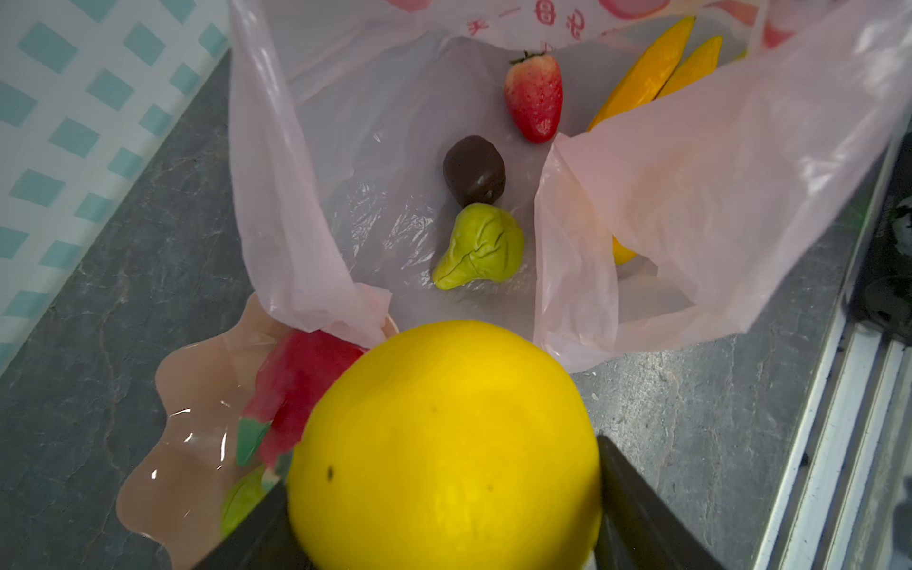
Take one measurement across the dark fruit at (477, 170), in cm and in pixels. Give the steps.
Real size: about 5.6 cm
Edges: (447, 186), (502, 159)
Apparent size = sqrt((502 - 447)^2 + (186 - 159)^2) = 61 px
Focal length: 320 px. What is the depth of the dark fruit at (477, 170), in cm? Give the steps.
Depth = focal length * real size / apparent size = 320 * 5.6 / 61 = 29.4 cm
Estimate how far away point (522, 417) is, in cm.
7.0
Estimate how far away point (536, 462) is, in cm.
6.7
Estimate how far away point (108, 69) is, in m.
0.340
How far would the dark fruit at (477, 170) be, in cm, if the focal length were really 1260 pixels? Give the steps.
Depth = focal length * real size / apparent size = 1260 * 5.6 / 61 = 115.7 cm
